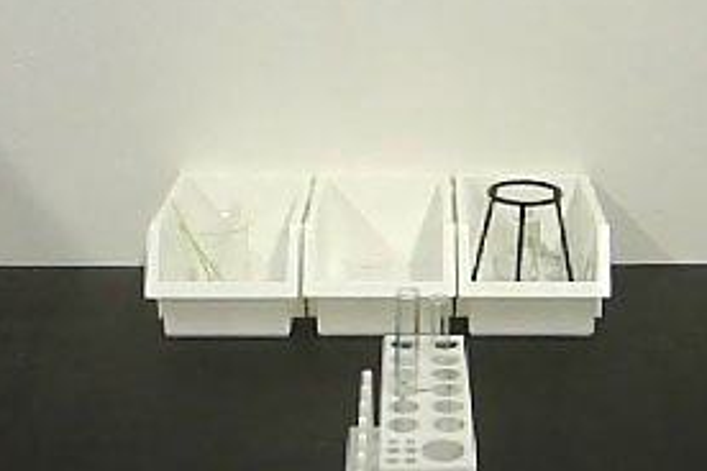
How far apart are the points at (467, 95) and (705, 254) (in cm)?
33.9
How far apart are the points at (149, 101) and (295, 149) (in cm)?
17.1
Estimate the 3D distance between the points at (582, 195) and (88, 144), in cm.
56.8
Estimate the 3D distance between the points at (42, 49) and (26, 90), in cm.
4.9
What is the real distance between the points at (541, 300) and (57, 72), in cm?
60.8
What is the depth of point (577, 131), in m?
1.43
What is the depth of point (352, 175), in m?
1.45
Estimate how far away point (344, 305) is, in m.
1.29
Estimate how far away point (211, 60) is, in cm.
139.4
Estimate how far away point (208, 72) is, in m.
1.41
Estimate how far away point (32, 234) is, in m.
1.49
